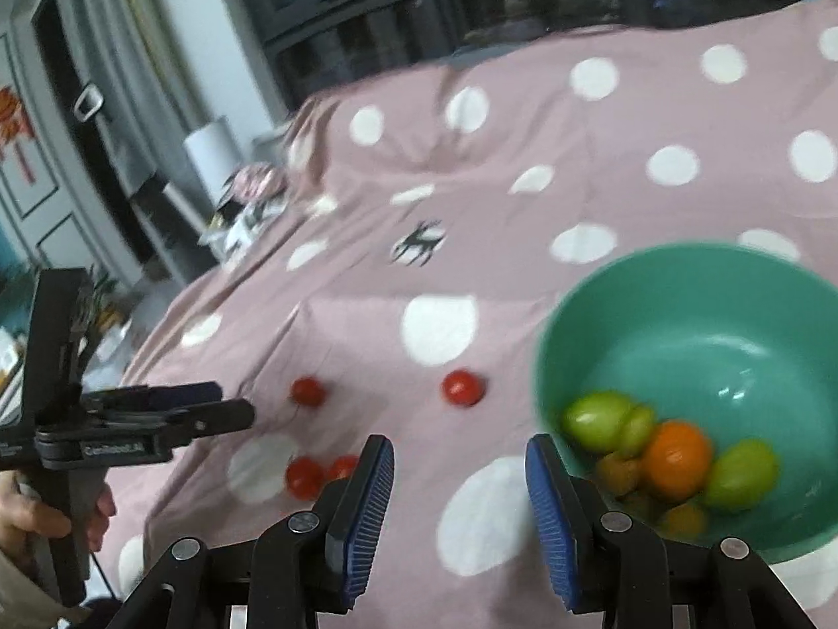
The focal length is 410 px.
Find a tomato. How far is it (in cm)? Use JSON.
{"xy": [463, 387], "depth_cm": 28.1}
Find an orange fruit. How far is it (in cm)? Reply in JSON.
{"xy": [676, 461], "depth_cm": 18.1}
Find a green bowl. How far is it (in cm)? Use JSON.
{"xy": [731, 339], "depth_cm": 24.6}
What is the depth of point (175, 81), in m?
0.989
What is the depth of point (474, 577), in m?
0.174
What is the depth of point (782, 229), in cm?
33.2
